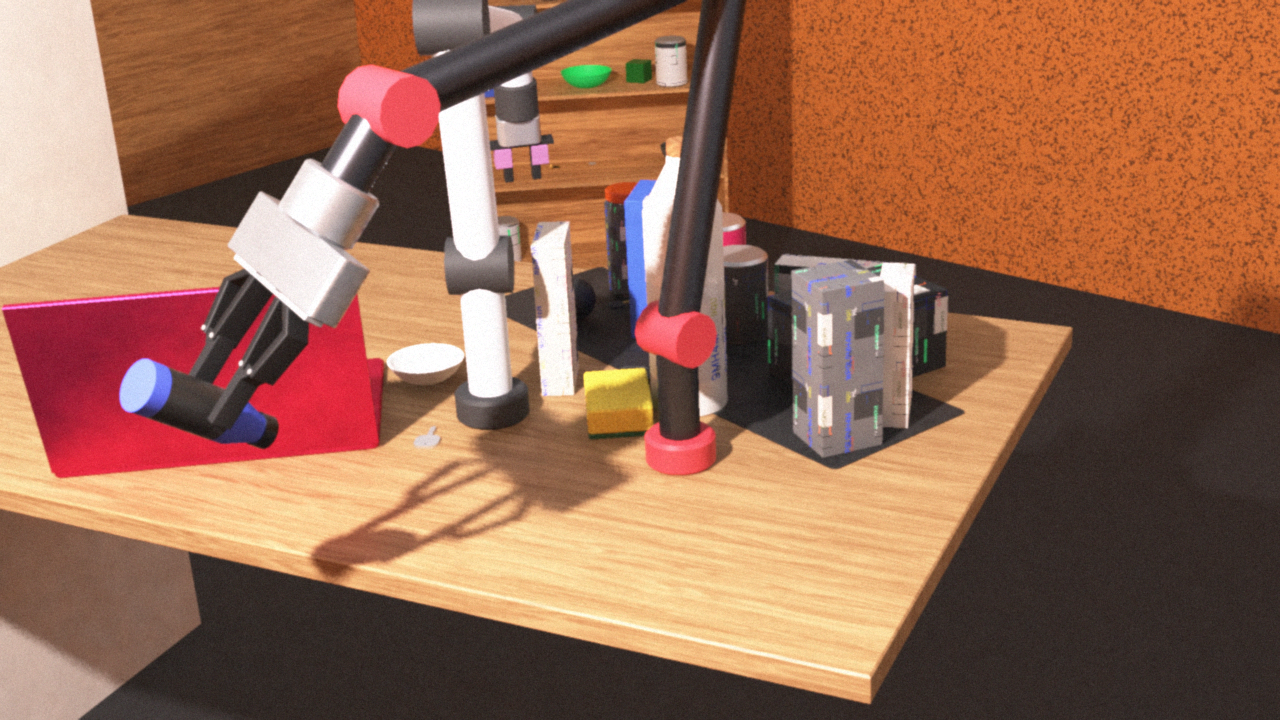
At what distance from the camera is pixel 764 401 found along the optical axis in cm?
186.5

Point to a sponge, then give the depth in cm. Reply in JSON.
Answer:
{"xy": [618, 403], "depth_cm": 179.8}

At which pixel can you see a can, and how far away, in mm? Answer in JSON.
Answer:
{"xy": [745, 294], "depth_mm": 1992}

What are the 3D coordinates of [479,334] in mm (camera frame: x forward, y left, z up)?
(1801, 179, 28)

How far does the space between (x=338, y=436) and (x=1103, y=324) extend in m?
2.77

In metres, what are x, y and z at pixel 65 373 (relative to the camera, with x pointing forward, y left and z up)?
(1.688, 0.599, -0.014)

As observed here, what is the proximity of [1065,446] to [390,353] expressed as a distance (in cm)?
189.3

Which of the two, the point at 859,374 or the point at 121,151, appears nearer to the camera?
the point at 859,374

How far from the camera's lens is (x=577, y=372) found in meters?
1.96

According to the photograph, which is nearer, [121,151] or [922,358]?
[922,358]

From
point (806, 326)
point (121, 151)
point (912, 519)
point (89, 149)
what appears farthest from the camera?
point (121, 151)

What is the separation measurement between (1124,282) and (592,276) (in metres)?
2.36

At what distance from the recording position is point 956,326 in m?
2.05

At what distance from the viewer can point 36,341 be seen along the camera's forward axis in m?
1.66

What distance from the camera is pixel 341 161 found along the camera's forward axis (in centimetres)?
129.7

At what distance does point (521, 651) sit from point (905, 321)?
133.6cm

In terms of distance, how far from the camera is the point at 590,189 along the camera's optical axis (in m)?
4.12

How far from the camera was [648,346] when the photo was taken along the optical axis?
1.68 meters

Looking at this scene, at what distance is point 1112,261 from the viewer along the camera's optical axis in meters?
4.23
